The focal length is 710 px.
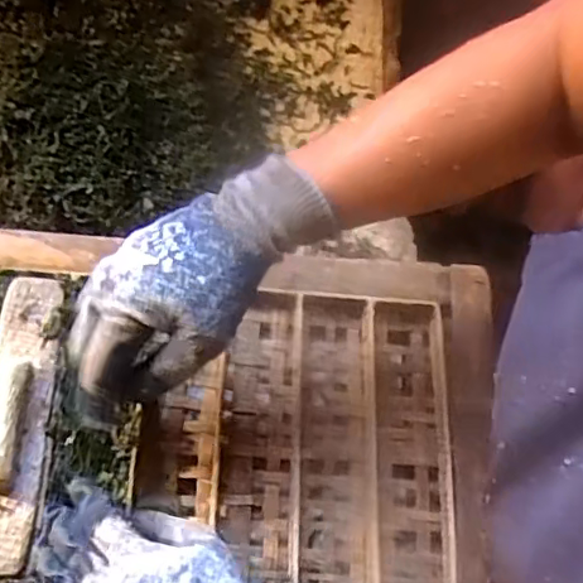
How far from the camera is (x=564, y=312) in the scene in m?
0.301

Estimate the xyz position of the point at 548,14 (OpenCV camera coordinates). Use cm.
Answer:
(14.6, -15.8, 40.7)

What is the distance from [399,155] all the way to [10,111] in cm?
43.7

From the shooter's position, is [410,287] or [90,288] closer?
[90,288]

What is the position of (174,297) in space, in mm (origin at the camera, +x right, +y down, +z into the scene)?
(-68, 3, 406)

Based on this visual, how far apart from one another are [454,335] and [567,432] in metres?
0.323

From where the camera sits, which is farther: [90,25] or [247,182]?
[90,25]

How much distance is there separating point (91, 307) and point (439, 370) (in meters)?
0.304

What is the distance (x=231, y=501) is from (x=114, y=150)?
38.2cm

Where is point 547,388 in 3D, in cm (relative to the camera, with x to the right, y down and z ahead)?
(10.6, 4.0, 29.6)

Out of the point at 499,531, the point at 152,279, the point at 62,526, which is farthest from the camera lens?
the point at 62,526

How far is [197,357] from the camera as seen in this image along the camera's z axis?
424 mm

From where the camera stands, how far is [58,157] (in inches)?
27.12

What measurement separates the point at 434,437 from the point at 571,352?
30.6 cm

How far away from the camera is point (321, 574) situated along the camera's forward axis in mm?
527

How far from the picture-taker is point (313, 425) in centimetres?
55.7

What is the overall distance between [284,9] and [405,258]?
1.026 feet

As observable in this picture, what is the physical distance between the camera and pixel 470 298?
2.015 ft

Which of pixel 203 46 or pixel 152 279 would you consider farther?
pixel 203 46

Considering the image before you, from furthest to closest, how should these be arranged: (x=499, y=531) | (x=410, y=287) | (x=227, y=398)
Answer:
(x=410, y=287) > (x=227, y=398) > (x=499, y=531)

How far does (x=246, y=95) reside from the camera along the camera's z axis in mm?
747

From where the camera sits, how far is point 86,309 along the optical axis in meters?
0.440

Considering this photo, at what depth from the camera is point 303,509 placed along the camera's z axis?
0.537 m
